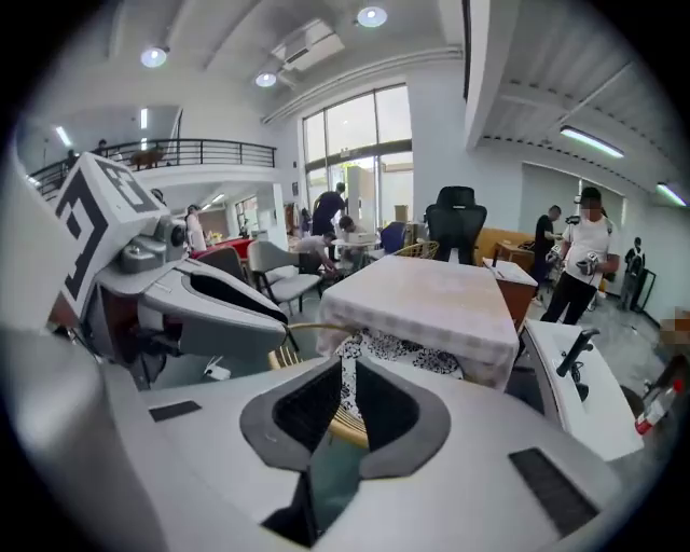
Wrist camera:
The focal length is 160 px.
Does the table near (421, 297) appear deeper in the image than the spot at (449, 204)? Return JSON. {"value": false}
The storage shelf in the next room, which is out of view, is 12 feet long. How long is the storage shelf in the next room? 12 feet
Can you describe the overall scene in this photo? This is a fisheye view of a large, bright indoor space with tall windows and a railed balcony. A cloth-covered table stands in the middle with chairs around it, and several people are standing or sitting in the background. Grey gripper parts fill the foreground.
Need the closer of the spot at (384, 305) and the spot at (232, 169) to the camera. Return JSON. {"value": "spot at (384, 305)"}
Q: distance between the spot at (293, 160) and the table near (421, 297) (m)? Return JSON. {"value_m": 6.06}
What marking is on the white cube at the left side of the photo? Black and white square marker patterns
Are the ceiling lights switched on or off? Switched on
